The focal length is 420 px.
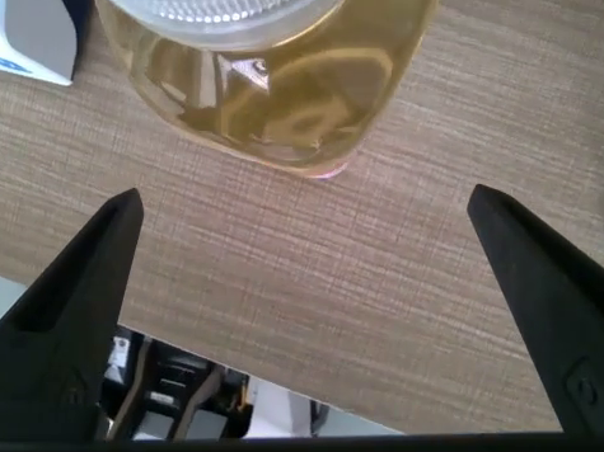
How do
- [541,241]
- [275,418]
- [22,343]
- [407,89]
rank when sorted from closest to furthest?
[22,343]
[541,241]
[407,89]
[275,418]

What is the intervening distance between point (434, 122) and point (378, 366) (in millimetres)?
131

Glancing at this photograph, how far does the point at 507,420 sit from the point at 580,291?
0.170 meters

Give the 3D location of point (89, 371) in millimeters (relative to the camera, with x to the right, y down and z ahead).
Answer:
(-44, 30, 83)

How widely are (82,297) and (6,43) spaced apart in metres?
0.154

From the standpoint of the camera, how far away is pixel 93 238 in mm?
96

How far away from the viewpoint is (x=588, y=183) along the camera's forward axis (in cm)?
21.1

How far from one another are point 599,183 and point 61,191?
0.933ft

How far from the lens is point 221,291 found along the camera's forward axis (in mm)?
229

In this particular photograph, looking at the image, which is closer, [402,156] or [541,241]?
[541,241]

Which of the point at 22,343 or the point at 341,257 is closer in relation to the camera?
the point at 22,343

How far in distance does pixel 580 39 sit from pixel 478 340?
0.155 meters

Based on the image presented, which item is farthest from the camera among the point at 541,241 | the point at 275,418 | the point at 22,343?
the point at 275,418

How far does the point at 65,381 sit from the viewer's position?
72mm

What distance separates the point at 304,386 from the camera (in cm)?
23.0

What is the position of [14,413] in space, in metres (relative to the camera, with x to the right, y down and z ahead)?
(-0.042, 0.028, 0.057)

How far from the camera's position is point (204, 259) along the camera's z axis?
228mm

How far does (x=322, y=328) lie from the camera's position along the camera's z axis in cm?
22.7

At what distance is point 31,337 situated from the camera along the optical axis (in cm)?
7.0

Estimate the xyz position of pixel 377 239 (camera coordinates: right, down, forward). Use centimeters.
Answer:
(3.9, 0.7, 22.0)

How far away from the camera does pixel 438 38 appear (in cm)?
21.0

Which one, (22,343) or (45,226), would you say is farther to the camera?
(45,226)

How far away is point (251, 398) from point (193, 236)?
70.3 centimetres
